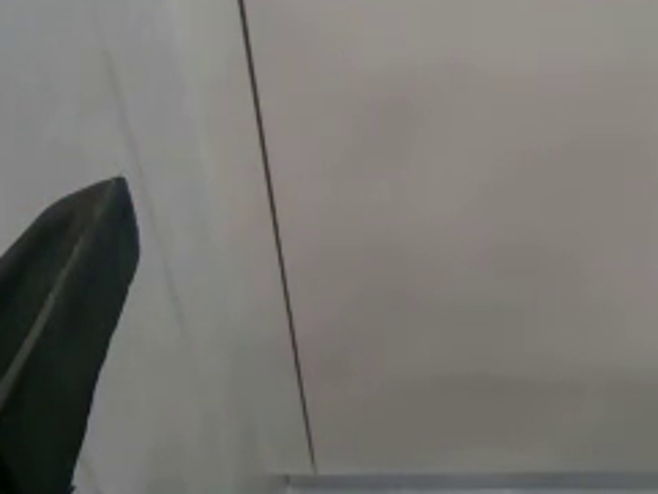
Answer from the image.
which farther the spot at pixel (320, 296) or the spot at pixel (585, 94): spot at pixel (320, 296)
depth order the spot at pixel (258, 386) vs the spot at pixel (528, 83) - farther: spot at pixel (258, 386)
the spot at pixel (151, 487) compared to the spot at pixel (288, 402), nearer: spot at pixel (151, 487)
